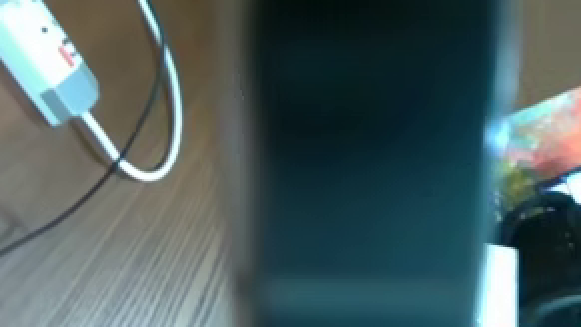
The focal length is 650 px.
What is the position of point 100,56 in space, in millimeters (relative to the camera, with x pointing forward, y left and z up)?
(632, 178, 102)

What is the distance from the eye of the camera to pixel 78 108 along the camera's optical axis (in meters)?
0.55

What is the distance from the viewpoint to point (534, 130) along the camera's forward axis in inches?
100.84

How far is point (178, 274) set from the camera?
24.72 inches

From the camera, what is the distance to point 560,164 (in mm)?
2618

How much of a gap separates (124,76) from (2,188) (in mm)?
202

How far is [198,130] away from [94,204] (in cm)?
20.6

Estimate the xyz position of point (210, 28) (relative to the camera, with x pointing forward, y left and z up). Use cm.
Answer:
(84.8, 10.1, 17.5)

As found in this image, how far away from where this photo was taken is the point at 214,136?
768mm

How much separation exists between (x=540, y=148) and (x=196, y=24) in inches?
83.54

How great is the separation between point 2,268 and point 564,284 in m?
0.37

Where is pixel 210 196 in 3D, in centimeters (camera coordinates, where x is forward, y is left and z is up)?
(72.1, 8.5, -3.5)

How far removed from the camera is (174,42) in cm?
75.7

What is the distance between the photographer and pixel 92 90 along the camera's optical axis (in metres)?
0.57

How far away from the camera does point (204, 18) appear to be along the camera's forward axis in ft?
2.77

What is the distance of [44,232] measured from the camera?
505mm
